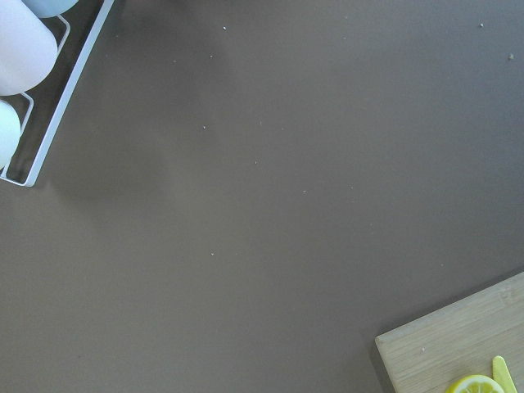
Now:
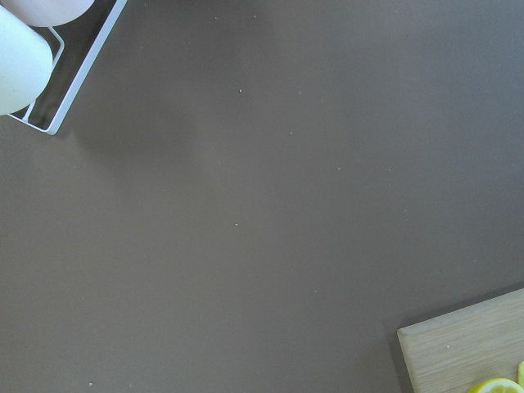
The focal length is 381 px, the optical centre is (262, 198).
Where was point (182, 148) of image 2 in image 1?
[154, 187]
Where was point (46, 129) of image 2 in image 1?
[24, 183]
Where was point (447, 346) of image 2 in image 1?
[422, 349]
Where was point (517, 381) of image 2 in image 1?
[492, 375]
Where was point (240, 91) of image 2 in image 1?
[204, 126]
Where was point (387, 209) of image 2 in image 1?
[355, 224]
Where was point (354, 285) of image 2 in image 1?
[330, 300]
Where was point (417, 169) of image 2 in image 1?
[380, 183]
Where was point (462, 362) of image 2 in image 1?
[438, 363]
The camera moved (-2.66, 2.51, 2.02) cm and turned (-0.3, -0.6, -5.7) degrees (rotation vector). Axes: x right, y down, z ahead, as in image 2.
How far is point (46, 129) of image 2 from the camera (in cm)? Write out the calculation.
In image 1: (24, 183)
Lens distortion: small
With the camera's turn undone = (24, 183) rotated by (0.3, 0.6, 5.7) degrees = (32, 158)
Disparity in y = 158 - 129 = 29 px
Pixels from centre = 158 - 198 = -40 px
Depth = (focal length × move down - pixels from centre × move ahead) / disparity = (381 × 2.51 - (-40) × 2.02) / 29 = (956.31 - (-80.8)) / 29 = 1037.11 / 29 = 35.8 cm
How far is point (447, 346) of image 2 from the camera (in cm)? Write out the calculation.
In image 1: (422, 349)
Lens distortion: small
With the camera's turn undone = (422, 349) rotated by (0.3, 0.6, 5.7) degrees = (411, 363)
Disparity in x = 411 - 447 = -36 px
Pixels from centre = 411 - 262 = 149 px
Depth = (focal length × move right - pixels from centre × move ahead) / disparity = (381 × (-2.66) - 149 × 2.02) / (-36) = (-1013.46 - 300.98) / (-36) = -1314.44 / (-36) = 36.5 cm
